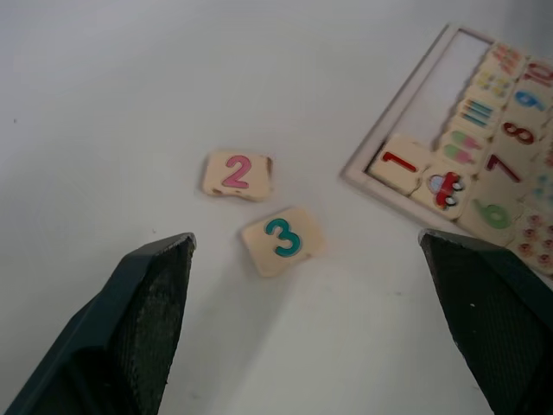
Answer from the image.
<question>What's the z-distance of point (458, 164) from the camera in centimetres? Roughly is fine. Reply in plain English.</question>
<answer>Measured from the camera, point (458, 164) is 20 cm away.</answer>
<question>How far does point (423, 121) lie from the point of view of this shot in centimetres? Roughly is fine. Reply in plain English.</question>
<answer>The camera sees point (423, 121) at a depth of 22 cm.</answer>
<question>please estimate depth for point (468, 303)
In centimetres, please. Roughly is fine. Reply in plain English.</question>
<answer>The depth of point (468, 303) is 8 cm.</answer>
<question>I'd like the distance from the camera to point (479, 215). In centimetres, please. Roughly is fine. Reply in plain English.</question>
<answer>Looking through the camera, point (479, 215) is about 18 cm away.</answer>
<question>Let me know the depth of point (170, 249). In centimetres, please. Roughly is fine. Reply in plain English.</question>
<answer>Point (170, 249) lies at roughly 9 cm from the camera.</answer>
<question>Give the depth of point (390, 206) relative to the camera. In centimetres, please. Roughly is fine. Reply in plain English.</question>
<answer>The range from the camera to point (390, 206) is 18 cm.</answer>
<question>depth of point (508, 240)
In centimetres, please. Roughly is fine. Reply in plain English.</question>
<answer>The distance from the camera to point (508, 240) is 18 cm.</answer>
